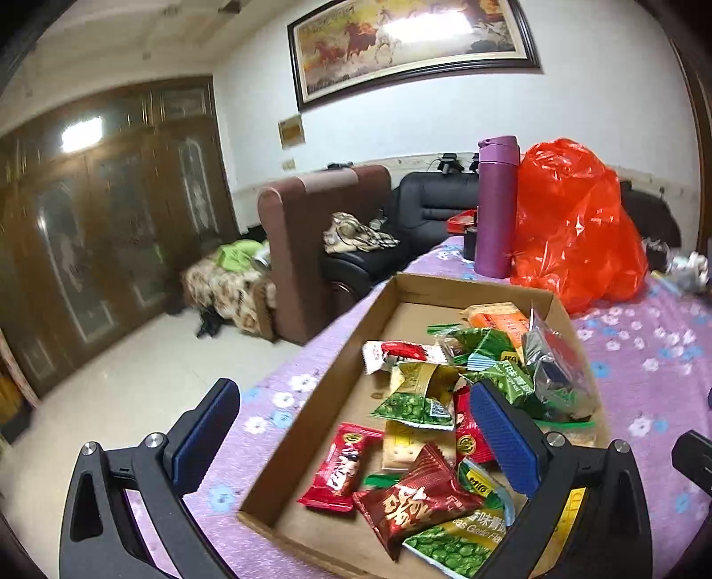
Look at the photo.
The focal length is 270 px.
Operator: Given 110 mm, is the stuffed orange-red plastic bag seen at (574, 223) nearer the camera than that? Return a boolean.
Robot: false
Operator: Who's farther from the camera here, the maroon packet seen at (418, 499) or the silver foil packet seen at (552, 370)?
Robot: silver foil packet
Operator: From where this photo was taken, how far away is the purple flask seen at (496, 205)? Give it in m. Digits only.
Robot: 0.350
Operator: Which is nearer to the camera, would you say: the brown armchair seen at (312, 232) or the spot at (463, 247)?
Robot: spot at (463, 247)
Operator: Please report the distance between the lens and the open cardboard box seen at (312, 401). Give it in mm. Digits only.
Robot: 182
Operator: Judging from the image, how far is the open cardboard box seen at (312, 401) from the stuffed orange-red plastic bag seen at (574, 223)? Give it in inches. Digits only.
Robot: 14.3
